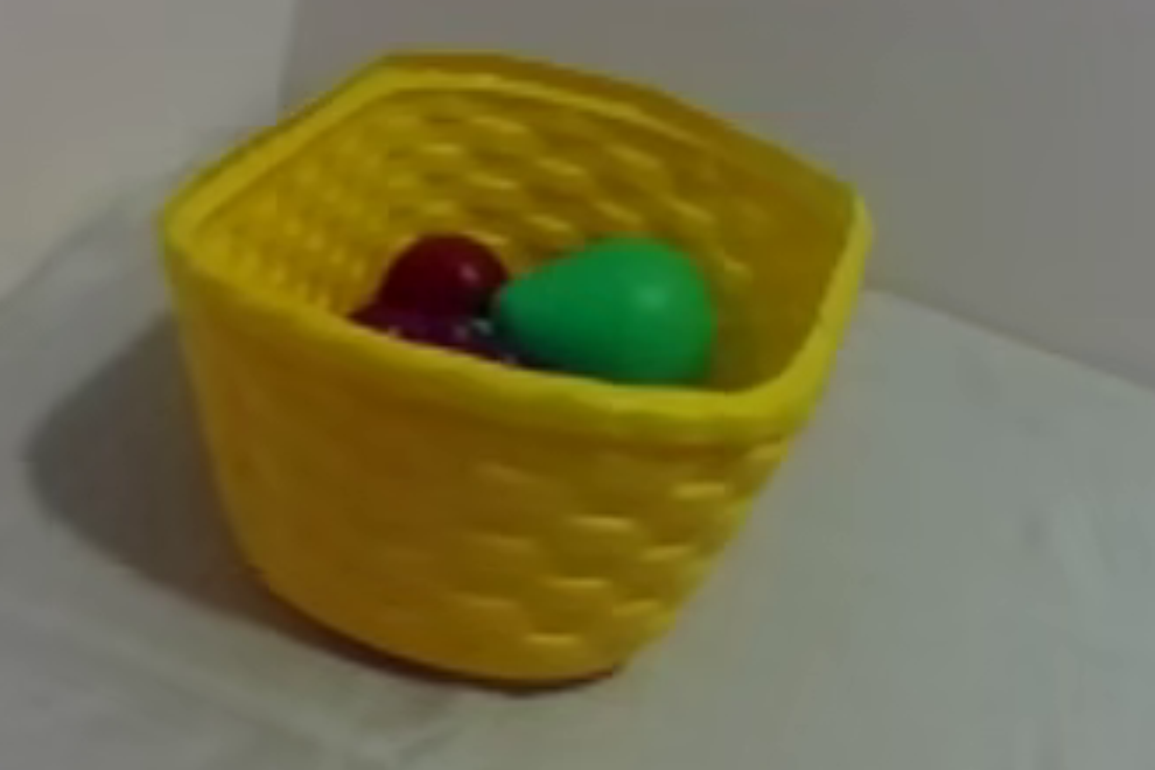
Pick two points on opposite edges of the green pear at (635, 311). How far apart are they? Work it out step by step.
True size: about 7.5 cm
Edges: (495, 311), (712, 311)
Size in pixels = 712 - 495 = 217 px
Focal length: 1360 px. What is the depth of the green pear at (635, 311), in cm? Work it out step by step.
Distance = focal length * true size / size in pixels = 1360 * 7.5 / 217 = 47.0 cm
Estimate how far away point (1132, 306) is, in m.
0.64
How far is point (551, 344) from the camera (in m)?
0.45
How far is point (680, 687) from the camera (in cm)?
40.8
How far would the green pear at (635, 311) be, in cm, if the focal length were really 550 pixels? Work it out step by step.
Distance = focal length * true size / size in pixels = 550 * 7.5 / 217 = 19.0 cm
